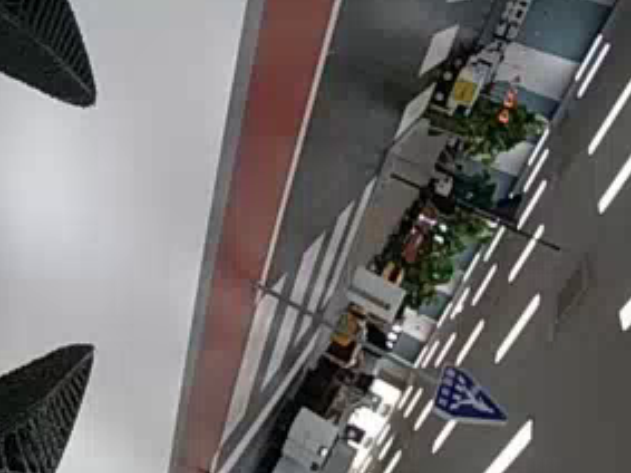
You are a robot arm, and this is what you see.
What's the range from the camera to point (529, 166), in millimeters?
Roughly 10918 millimeters from the viewpoint.
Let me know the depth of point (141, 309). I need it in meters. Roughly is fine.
Depth: 0.56 meters.
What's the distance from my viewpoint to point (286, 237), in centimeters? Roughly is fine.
Depth: 404 centimeters.
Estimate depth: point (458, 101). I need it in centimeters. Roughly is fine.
853 centimeters, roughly.
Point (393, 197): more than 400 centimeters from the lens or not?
yes
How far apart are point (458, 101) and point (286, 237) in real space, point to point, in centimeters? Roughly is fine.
roughly 576 centimeters
